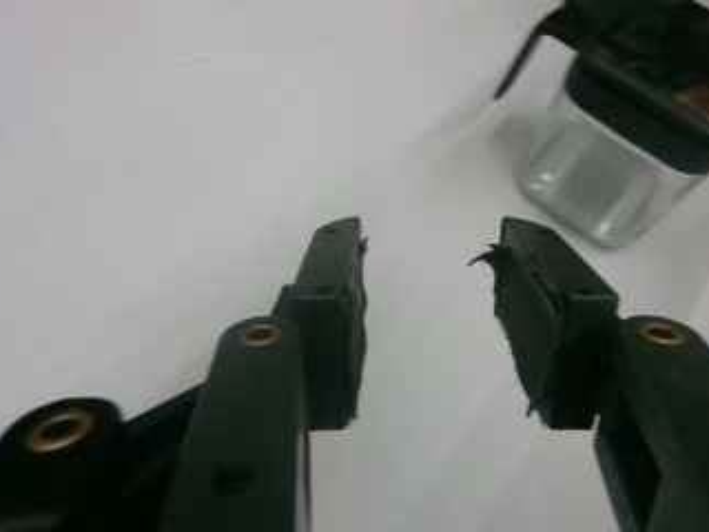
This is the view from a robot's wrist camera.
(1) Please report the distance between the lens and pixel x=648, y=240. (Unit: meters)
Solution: 0.250 m.
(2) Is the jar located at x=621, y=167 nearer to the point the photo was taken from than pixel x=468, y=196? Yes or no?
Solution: Yes.
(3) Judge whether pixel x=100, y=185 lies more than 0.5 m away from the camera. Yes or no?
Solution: No.
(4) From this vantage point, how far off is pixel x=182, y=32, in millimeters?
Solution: 301 mm.
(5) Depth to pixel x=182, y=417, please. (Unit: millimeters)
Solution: 72 mm.
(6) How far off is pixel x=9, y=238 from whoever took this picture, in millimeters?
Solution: 230 mm.
